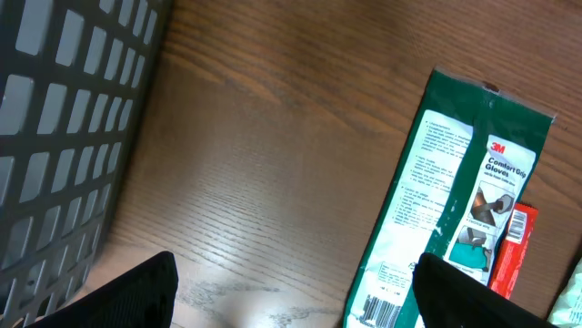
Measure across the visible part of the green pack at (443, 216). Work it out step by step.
Actual size ≈ 12.1 cm
Endpoints: (386, 195), (499, 237)
Apparent size = √((499 − 386)² + (237 − 195)²) = 121 px
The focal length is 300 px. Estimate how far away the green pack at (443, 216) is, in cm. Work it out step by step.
Distance from the camera = focal length × actual size / apparent size = 300 × 12.1 / 121 = 30.0 cm
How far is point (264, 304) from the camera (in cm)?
31.0
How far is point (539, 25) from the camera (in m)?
0.295
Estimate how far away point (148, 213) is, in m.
0.297
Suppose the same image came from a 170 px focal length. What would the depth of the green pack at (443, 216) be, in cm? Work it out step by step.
Distance from the camera = focal length × actual size / apparent size = 170 × 12.1 / 121 = 17.0 cm
